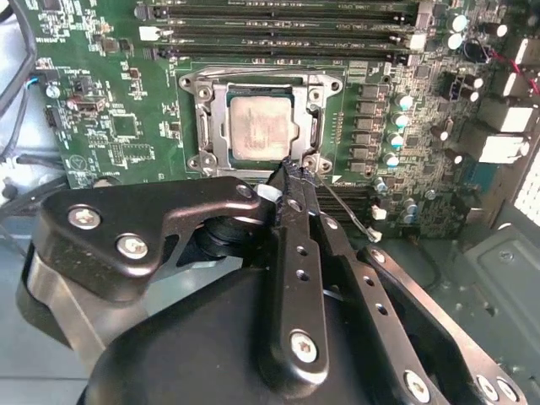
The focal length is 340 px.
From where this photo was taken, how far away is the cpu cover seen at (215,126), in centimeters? 21.9
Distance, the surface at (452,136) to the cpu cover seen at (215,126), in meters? 0.161
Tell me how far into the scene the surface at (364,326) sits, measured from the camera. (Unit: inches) 3.0
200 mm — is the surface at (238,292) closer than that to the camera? Yep
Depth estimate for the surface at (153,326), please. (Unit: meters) 0.060
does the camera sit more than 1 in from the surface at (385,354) Yep
